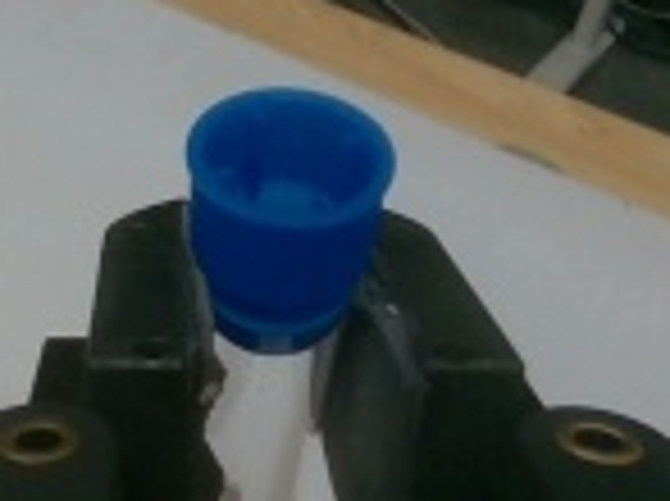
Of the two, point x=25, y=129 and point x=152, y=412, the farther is point x=25, y=129.
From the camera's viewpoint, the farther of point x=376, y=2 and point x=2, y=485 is point x=376, y=2.
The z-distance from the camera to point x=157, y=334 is seven centimetres.
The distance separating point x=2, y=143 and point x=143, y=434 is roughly thirty-five centimetres.
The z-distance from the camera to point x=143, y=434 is seven centimetres.
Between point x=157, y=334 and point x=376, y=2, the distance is one hundred eighty-eight centimetres.
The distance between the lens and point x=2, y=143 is thirty-nine centimetres.
